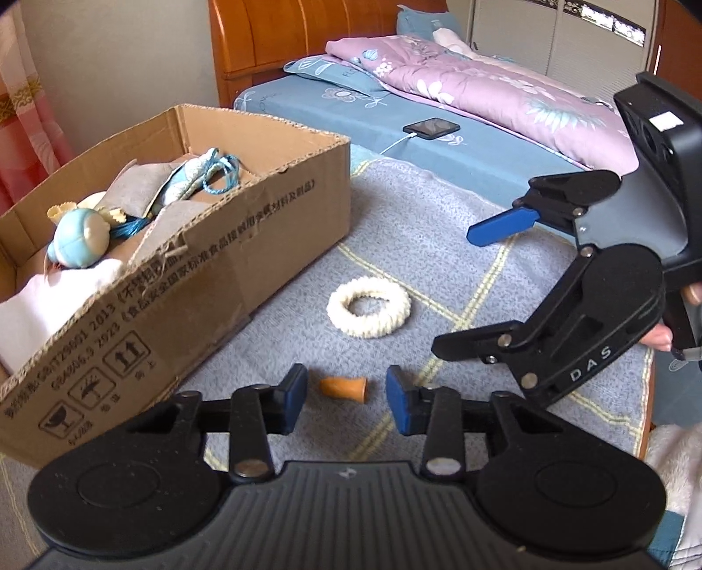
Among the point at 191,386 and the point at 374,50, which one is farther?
the point at 374,50

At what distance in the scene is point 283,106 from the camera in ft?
2.692

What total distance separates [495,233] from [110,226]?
0.305m

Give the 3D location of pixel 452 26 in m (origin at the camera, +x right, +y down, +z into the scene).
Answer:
(0.621, -1.586, 1.369)

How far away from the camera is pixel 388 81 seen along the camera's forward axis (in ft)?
2.762

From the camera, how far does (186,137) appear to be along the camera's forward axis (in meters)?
0.309

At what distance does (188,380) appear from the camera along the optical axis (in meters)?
0.163

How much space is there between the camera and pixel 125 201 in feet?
0.724

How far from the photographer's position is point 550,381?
0.103 metres

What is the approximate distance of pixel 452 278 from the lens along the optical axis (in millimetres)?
218

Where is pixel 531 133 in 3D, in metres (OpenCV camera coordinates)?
(0.465, -0.408, 0.658)

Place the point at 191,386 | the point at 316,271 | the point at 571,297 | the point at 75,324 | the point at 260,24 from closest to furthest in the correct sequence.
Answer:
the point at 75,324 < the point at 571,297 < the point at 191,386 < the point at 316,271 < the point at 260,24

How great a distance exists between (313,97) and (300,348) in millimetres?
901

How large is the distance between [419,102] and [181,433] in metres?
0.991

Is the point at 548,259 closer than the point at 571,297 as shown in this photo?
No

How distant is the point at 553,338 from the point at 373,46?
43.86 inches

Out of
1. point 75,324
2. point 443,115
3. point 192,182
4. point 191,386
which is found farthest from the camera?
point 443,115

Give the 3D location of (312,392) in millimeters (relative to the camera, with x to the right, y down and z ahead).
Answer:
(-18, 50, 164)

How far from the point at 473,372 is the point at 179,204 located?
0.226 meters

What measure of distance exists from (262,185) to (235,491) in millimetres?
128

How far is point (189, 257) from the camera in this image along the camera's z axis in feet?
0.422

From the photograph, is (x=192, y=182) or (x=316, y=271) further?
(x=192, y=182)

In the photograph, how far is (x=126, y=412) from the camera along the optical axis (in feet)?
0.430
